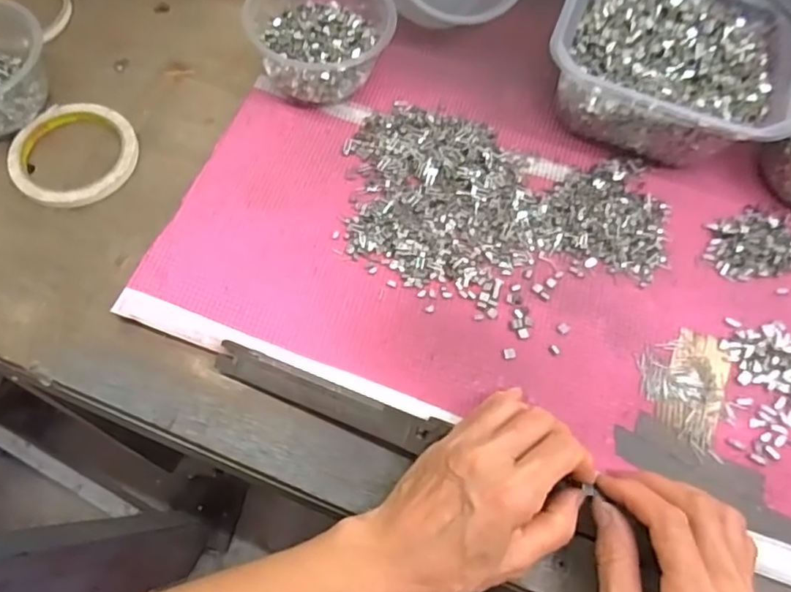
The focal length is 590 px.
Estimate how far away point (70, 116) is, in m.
0.465
